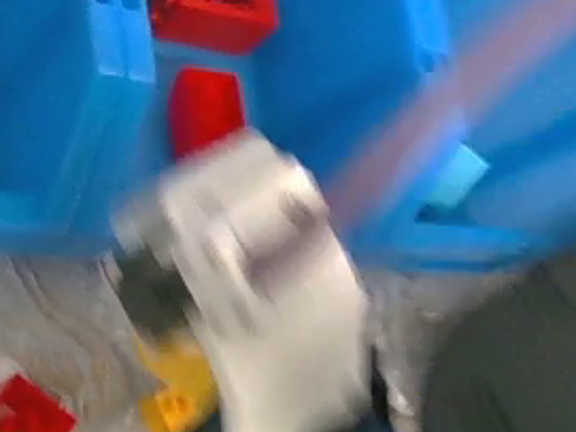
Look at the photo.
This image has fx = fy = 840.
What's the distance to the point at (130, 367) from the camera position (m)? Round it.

Around 0.36 m

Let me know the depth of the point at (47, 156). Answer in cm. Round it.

Around 30 cm

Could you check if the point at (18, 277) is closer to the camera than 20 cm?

No

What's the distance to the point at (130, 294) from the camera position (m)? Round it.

Around 0.19 m

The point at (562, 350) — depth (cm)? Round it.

Around 13 cm

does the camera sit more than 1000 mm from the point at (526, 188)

No

